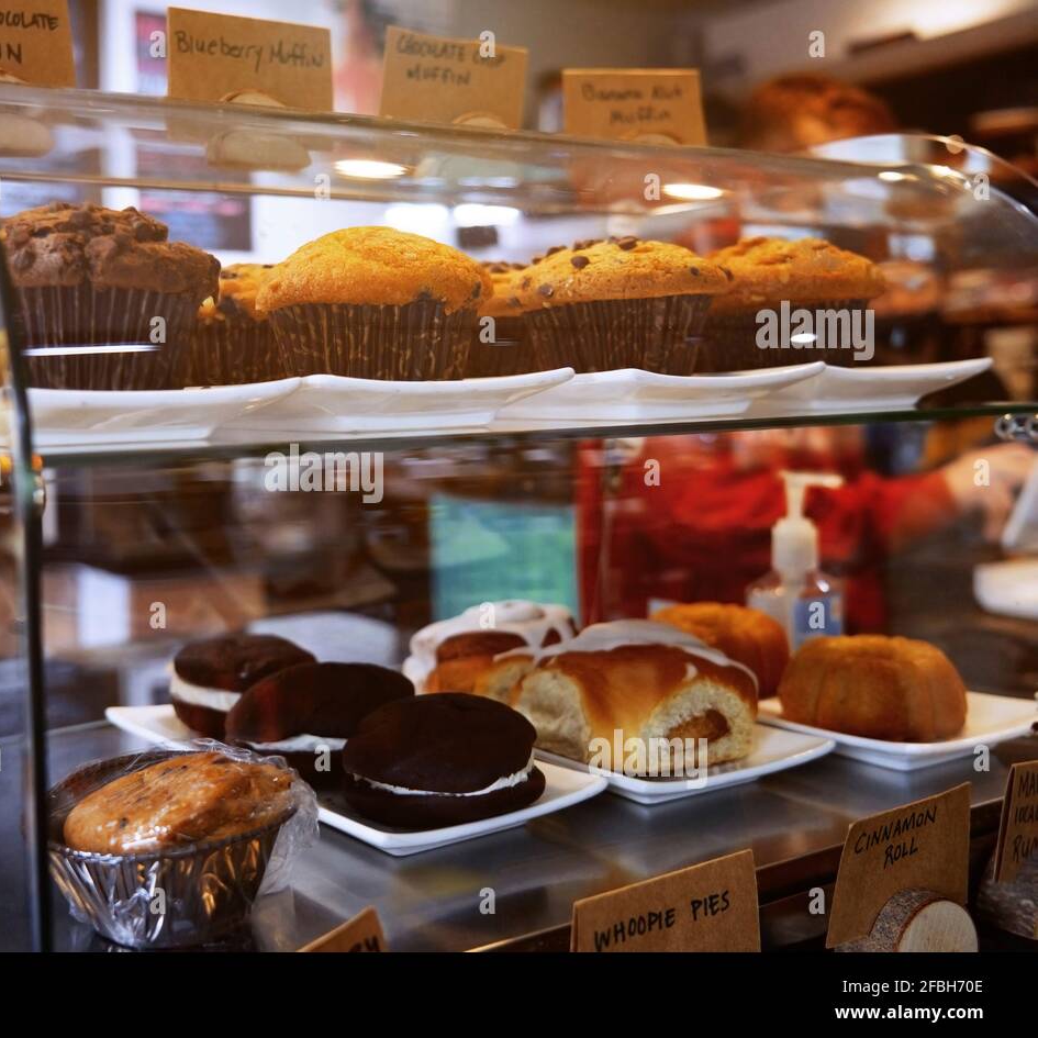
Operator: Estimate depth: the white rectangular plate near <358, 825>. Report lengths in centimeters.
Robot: around 80.4 centimeters
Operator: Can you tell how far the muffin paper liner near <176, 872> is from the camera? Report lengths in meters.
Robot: around 0.704 meters
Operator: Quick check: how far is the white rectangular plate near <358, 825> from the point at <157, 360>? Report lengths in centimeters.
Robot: around 21.2 centimeters
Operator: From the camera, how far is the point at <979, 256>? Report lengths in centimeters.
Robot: around 98.6 centimeters
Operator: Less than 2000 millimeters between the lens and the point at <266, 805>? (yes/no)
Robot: yes
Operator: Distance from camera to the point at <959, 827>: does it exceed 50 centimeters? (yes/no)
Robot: yes
